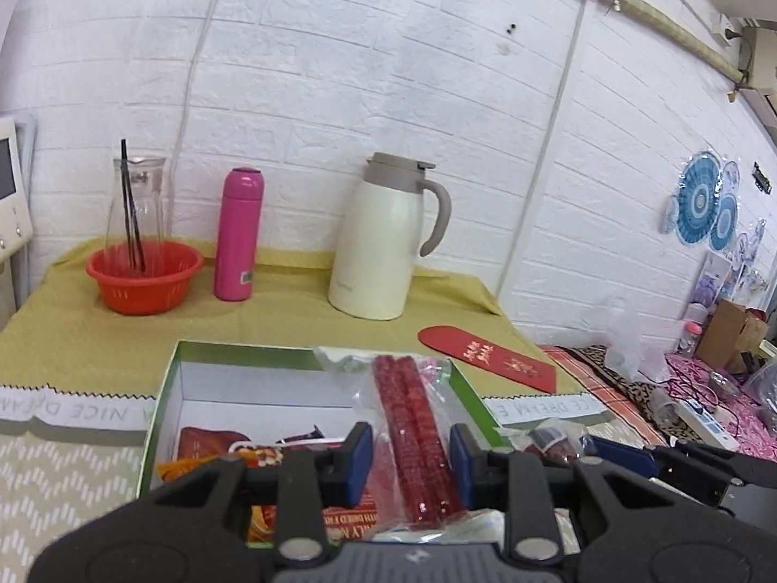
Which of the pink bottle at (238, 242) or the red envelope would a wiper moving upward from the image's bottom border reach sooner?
the red envelope
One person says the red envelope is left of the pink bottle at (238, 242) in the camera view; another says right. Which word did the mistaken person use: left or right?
left
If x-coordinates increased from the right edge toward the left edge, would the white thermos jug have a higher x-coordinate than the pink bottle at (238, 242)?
no
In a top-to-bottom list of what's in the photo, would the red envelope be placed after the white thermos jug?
yes
